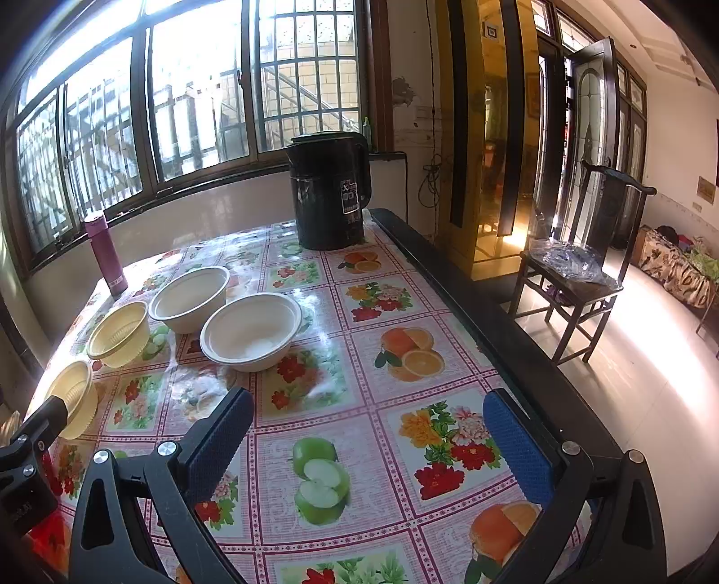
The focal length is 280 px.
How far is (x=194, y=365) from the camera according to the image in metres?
0.320

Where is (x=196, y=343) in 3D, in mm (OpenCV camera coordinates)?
(-252, 51, 352)

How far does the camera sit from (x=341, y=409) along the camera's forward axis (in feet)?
0.873

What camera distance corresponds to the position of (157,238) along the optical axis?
1.130 metres

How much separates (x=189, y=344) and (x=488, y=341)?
0.420 meters

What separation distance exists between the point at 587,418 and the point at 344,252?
0.508 meters

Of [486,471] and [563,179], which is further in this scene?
[563,179]

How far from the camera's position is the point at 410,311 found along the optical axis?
1.285 ft

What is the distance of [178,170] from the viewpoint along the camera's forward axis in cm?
110.7

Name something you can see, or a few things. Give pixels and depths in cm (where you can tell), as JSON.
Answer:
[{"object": "black electric kettle", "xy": [330, 191], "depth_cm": 50.9}, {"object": "dark wooden chair", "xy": [601, 212]}, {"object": "maroon flask", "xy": [106, 254]}]

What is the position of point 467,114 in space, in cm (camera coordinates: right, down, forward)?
(50.2, -97.5, 106.7)

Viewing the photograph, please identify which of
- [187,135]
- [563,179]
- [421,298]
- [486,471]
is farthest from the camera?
[563,179]

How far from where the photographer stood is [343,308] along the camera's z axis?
1.328ft

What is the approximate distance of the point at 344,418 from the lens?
0.257 m

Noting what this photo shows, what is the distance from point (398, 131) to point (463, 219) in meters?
0.600

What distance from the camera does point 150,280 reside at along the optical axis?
1.794 feet

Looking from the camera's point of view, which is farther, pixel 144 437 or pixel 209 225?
pixel 209 225

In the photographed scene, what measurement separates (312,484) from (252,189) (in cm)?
133.6
